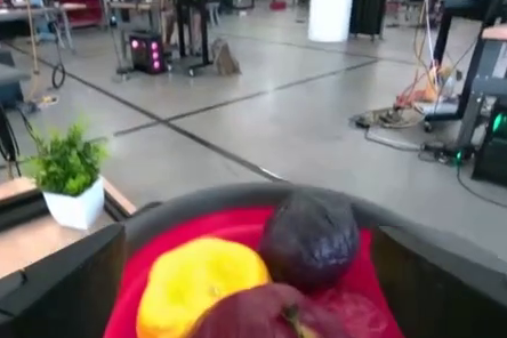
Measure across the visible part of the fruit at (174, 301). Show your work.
True size ≈ 7.1 cm
Opposite edges: (137, 333), (242, 244)
Size in pixels = √((242 - 137)² + (333 - 244)²) = 138 px
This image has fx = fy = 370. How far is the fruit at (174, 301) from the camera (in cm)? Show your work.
Distance from the camera = focal length × true size / size in pixels = 370 × 7.1 / 138 = 19.0 cm
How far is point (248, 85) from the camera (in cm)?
391.7
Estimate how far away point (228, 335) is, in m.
0.121
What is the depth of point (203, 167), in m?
2.404
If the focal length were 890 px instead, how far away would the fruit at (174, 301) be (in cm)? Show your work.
Distance from the camera = focal length × true size / size in pixels = 890 × 7.1 / 138 = 45.8 cm
